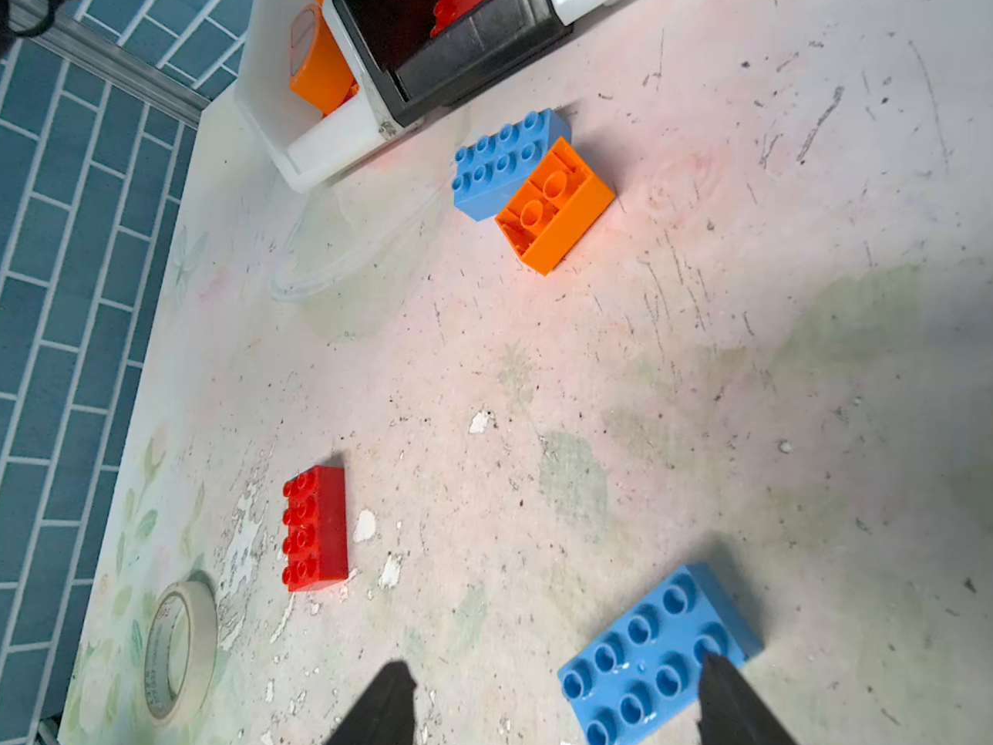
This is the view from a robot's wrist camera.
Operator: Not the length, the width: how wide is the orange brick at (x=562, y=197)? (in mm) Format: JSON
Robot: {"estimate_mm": 49}
